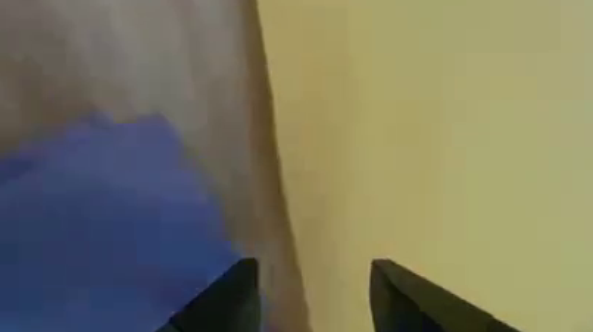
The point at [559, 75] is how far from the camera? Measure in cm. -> The depth is 18 centimeters.
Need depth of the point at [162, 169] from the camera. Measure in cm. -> Around 10 centimeters.
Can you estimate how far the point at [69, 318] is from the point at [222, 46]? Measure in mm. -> approx 68 millimeters
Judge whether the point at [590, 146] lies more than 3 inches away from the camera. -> yes
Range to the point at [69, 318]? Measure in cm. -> 10 centimeters or so.
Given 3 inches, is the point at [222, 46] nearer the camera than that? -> no
